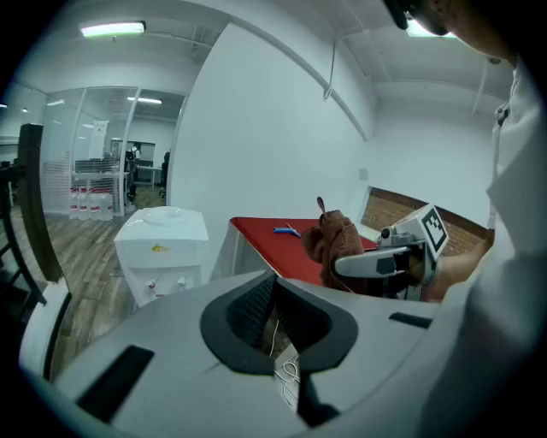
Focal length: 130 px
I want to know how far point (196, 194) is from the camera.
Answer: 68.9 cm
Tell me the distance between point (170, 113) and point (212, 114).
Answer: 502.9 cm
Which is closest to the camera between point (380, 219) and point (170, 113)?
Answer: point (380, 219)
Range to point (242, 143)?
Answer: 74.0 cm
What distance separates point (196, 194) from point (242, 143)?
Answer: 42.3 cm
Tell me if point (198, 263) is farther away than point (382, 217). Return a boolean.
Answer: false
